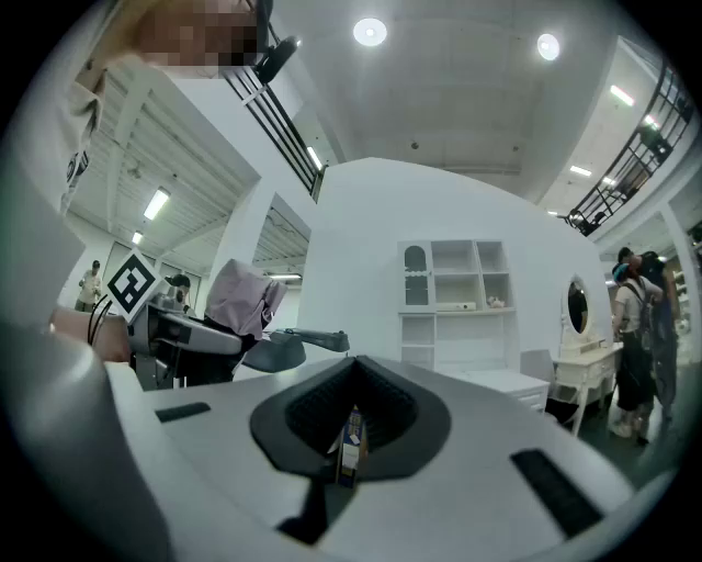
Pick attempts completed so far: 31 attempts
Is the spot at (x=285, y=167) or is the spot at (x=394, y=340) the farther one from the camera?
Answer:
the spot at (x=285, y=167)
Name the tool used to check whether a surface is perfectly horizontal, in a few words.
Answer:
A spirit level
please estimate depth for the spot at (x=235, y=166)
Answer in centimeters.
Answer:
116 centimetres
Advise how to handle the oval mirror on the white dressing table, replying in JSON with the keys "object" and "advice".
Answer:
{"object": "oval mirror", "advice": "Hold it by the frame, move it slowly and avoid pressing on or knocking the glass."}
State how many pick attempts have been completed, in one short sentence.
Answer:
31 pick attempts have been completed so far.
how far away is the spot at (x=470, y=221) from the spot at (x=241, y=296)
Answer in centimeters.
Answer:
202 centimetres
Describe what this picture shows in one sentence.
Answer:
A fisheye view from a gripper shows a bright, high-ceilinged indoor space with white shelving, a dressing table with an oval mirror, other equipment on the left and several people around.
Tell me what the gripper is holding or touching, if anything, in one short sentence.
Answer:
The gripper appears to have a small, narrow box with blue and yellow markings between its dark jaws.
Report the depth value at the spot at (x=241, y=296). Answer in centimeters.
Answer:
18 centimetres
